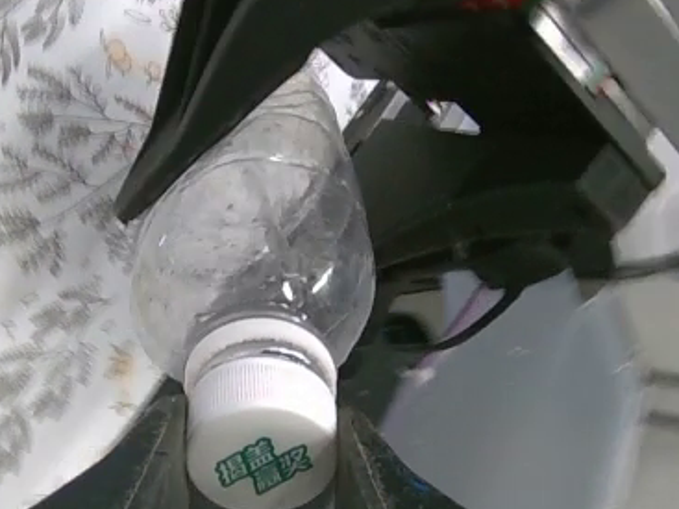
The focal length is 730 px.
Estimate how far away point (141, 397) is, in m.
0.311
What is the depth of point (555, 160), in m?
0.166
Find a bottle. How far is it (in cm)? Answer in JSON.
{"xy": [254, 263], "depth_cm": 15.8}
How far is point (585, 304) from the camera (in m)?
0.735
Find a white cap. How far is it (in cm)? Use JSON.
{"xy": [261, 421], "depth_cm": 12.9}
